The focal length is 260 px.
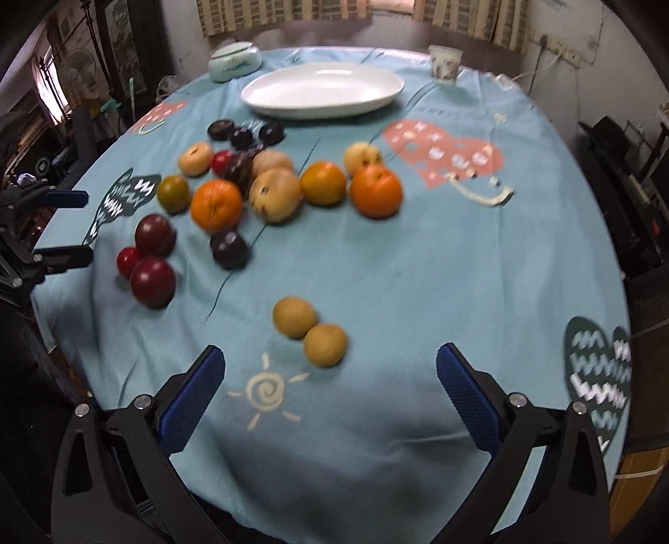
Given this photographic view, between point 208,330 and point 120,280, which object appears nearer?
point 208,330

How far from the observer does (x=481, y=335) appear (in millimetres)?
155

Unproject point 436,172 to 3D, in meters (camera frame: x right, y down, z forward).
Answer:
(0.112, -0.107, 0.242)

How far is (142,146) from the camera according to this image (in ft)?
1.077

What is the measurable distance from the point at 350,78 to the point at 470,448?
1.754 ft

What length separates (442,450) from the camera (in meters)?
0.114

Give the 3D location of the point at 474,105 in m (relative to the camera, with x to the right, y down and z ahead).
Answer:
(0.252, -0.294, 0.328)

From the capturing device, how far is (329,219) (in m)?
0.215

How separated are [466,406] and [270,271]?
158 mm

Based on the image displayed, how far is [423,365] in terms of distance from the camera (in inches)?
5.86

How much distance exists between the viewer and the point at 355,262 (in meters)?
0.192

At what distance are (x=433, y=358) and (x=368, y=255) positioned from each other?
90 mm

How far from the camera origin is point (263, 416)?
0.129 metres

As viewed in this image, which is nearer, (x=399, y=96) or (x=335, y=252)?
(x=335, y=252)

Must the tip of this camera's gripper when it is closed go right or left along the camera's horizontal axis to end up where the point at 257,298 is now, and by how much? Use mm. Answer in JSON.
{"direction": "left", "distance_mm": 54}

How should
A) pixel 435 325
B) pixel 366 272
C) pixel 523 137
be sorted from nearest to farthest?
pixel 435 325 < pixel 366 272 < pixel 523 137

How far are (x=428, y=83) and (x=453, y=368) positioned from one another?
0.527 meters

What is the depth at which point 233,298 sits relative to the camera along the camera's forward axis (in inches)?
7.09

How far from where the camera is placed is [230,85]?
407 millimetres

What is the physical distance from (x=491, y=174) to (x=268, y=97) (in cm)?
35.7

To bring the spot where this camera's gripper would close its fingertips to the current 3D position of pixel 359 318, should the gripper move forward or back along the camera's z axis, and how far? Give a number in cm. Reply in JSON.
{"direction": "forward", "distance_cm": 4.0}

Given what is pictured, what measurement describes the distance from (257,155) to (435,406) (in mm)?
255

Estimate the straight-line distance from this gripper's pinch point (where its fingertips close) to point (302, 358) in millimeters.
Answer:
37

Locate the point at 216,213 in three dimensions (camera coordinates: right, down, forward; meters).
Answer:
(-0.091, -0.048, 0.187)

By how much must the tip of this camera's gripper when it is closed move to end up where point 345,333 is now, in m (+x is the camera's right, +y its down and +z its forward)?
(0.008, 0.000, 0.024)

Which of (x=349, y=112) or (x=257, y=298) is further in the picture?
(x=349, y=112)

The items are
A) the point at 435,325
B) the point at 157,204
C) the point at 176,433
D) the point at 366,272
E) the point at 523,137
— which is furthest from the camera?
the point at 523,137
